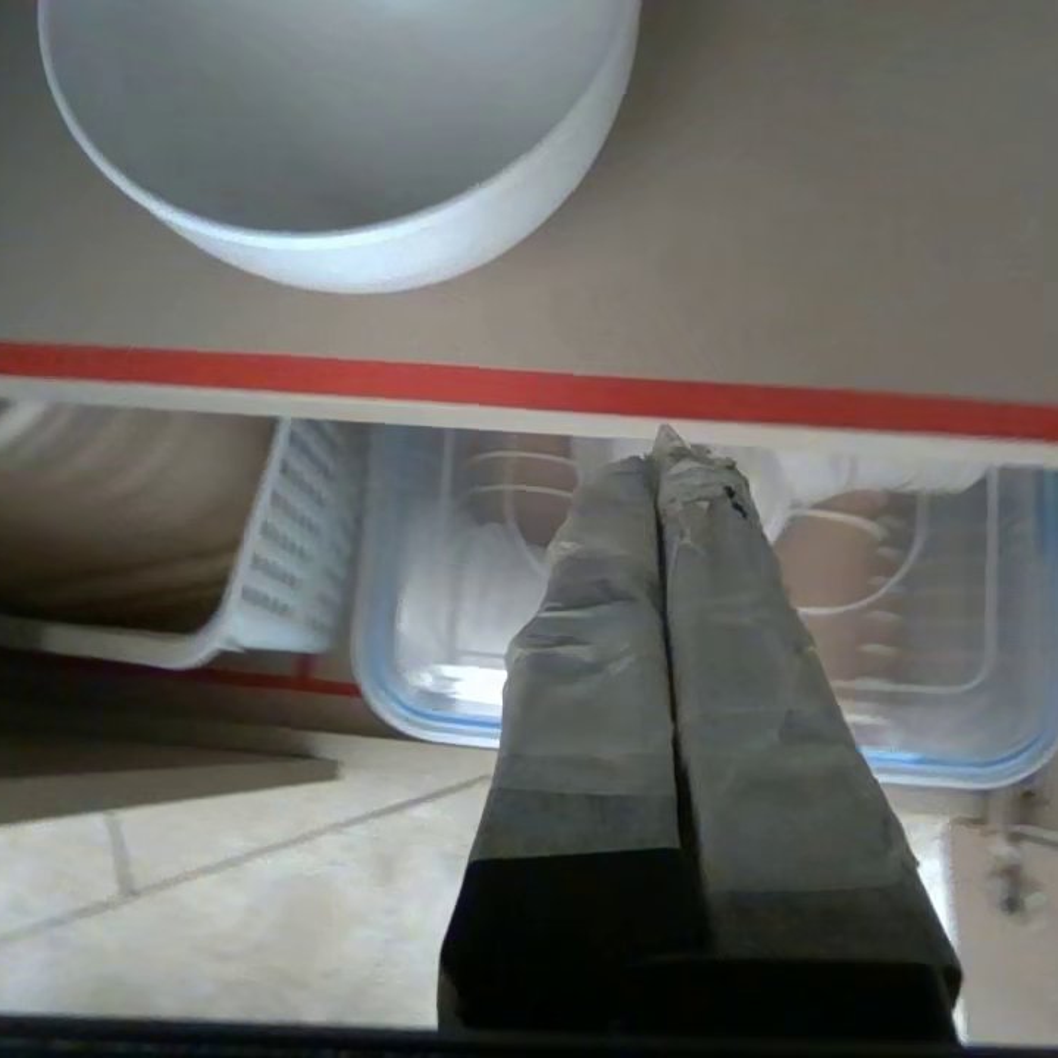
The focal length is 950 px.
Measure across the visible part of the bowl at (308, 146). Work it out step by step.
Actual size ≈ 9.7 cm
Endpoints: (81, 146), (600, 146)
Apparent size = 600 - 81 = 519 px
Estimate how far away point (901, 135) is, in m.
0.24
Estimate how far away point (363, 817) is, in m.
0.69
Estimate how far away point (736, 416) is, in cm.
22.3
